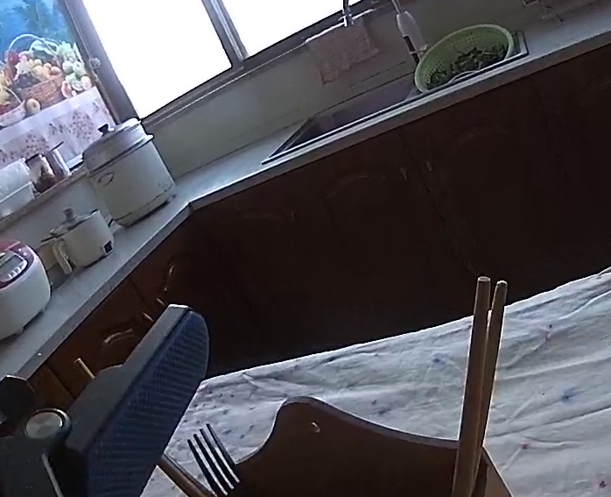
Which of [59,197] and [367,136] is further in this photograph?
[59,197]

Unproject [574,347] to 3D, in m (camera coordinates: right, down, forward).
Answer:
(0.223, 0.092, 0.414)

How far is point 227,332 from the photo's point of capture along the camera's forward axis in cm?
165.8

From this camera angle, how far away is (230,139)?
7.202 feet

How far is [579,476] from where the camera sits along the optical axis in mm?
310

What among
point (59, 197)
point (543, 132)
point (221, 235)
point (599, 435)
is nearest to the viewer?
point (599, 435)

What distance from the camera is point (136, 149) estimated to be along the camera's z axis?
177.2cm

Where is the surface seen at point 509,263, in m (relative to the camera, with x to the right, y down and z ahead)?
(0.553, 0.050, 1.404)

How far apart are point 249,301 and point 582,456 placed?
1.499m

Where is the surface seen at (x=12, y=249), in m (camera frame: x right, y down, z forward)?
(-0.798, 0.034, 1.310)

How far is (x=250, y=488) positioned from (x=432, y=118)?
1145mm

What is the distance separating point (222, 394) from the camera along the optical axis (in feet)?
2.164

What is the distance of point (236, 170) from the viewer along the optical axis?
1.740 m

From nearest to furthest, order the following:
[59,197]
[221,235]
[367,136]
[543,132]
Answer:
[543,132] < [367,136] < [221,235] < [59,197]

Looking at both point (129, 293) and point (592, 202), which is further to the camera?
point (129, 293)

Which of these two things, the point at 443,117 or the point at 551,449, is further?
the point at 443,117

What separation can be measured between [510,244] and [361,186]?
432 millimetres

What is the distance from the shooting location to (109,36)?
235.1cm

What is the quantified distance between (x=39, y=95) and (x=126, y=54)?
0.505 m

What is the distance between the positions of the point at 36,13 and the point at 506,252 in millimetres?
2197

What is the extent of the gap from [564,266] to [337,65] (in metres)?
1.051

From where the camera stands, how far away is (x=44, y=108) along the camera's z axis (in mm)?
2075

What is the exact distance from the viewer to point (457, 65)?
1432 mm
